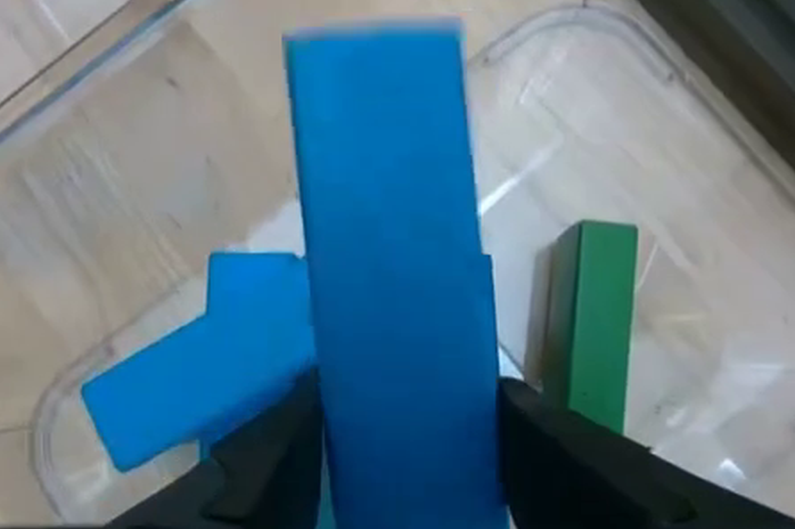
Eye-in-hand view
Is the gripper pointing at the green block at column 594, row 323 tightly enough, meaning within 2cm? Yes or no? No.
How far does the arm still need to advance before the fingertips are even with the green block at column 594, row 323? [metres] Around 0.038m.
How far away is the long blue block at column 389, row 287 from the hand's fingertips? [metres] Around 0.027m.
